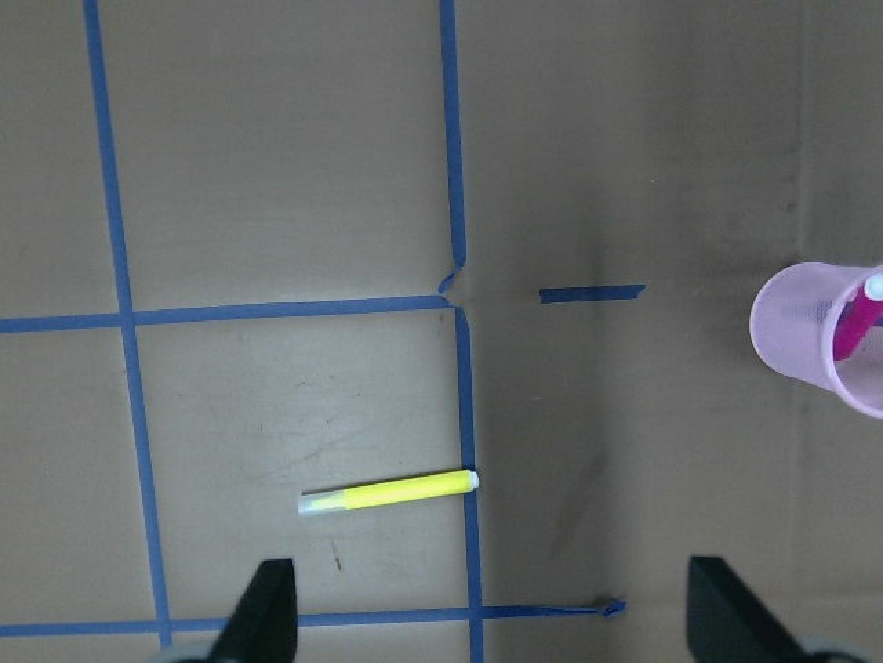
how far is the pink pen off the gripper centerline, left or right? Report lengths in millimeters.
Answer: Right: 233 mm.
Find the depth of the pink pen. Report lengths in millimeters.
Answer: 376 mm.
